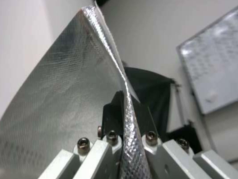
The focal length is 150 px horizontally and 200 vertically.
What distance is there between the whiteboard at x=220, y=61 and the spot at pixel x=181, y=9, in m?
Between the whiteboard at x=220, y=61 and the spot at pixel x=181, y=9, the distance is 0.990 metres.
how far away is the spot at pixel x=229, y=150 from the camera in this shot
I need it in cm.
The distance between the lens and the spot at pixel x=229, y=150 is 233.8 centimetres.
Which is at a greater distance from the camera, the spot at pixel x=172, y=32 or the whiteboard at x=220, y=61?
Comparing how far the spot at pixel x=172, y=32 and the whiteboard at x=220, y=61 are from the camera, the farther is the spot at pixel x=172, y=32.
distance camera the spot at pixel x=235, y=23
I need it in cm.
Relative to the camera, the spot at pixel x=235, y=23 sits at a depth of 209.3 centimetres.
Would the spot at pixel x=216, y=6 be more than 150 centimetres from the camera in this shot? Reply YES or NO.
YES
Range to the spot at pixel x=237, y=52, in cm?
The spot at pixel x=237, y=52 is at a depth of 206.5 centimetres.
